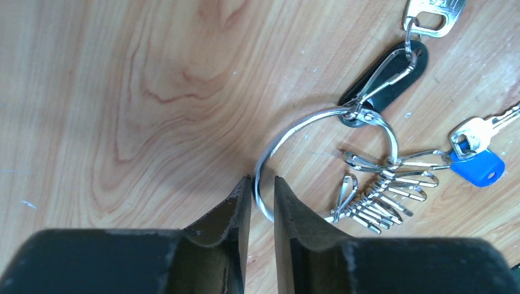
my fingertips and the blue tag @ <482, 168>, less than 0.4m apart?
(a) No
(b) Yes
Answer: b
